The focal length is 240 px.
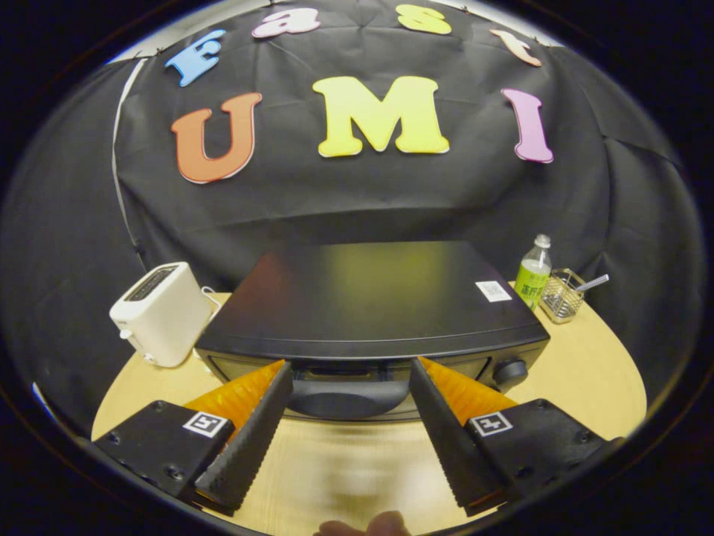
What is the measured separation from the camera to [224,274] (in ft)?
2.124

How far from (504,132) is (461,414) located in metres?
0.756

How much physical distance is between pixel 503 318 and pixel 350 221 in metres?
0.485

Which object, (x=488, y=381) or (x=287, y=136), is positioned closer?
(x=488, y=381)

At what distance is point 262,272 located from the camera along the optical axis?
0.948 feet

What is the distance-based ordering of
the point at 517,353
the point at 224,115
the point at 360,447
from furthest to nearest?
the point at 224,115
the point at 360,447
the point at 517,353

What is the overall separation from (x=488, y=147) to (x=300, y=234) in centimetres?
59.6

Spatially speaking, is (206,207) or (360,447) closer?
(360,447)

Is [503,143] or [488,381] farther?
[503,143]

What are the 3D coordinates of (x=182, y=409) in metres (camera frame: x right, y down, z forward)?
(-0.072, 0.066, 0.060)

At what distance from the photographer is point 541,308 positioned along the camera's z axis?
0.423 meters

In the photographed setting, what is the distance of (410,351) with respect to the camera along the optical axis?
0.539 feet

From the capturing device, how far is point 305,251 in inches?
13.35

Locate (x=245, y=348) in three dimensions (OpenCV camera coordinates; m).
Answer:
(-0.091, 0.076, 0.171)

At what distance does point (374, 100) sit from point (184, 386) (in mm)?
853

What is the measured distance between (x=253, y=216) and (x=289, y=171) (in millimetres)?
165

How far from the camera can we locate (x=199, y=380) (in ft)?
1.042

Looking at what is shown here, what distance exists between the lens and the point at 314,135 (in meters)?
0.510

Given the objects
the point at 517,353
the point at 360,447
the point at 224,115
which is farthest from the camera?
the point at 224,115

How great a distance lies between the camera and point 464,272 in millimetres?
257

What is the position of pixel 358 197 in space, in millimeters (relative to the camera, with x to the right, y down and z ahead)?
(3, -203, 579)

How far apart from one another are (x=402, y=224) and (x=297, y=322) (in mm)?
479

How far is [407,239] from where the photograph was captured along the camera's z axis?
62.6 centimetres
